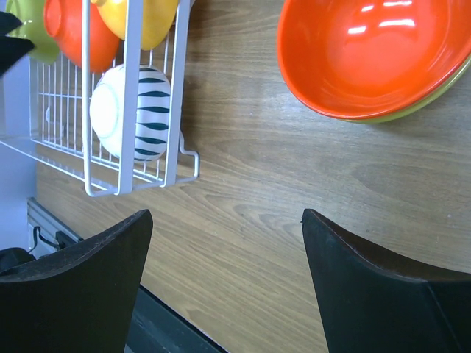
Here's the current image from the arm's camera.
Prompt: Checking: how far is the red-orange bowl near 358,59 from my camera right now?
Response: 187 mm

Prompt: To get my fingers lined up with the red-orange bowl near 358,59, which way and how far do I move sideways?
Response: Right: 86 mm

